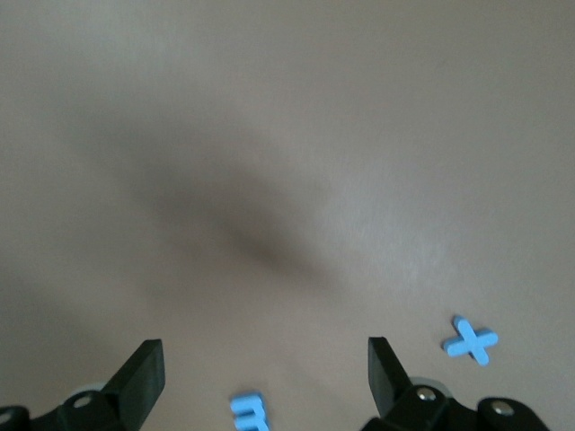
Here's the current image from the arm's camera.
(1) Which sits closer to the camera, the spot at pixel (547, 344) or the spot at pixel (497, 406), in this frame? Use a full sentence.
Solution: Depth-wise, of the spot at pixel (547, 344) and the spot at pixel (497, 406), the nearer is the spot at pixel (497, 406).
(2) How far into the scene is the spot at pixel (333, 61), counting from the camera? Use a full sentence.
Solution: The spot at pixel (333, 61) has a depth from the camera of 9.5 inches.
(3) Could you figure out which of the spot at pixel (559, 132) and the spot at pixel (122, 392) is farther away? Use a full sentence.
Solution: Comparing the spot at pixel (122, 392) and the spot at pixel (559, 132), the more distant object is the spot at pixel (559, 132).
